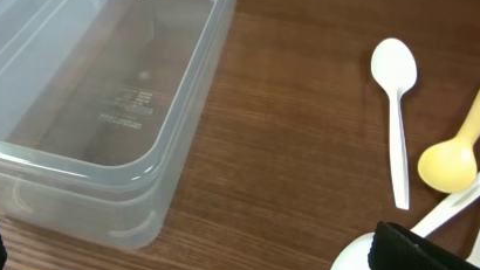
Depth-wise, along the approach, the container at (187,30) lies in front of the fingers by 30.3 centimetres.
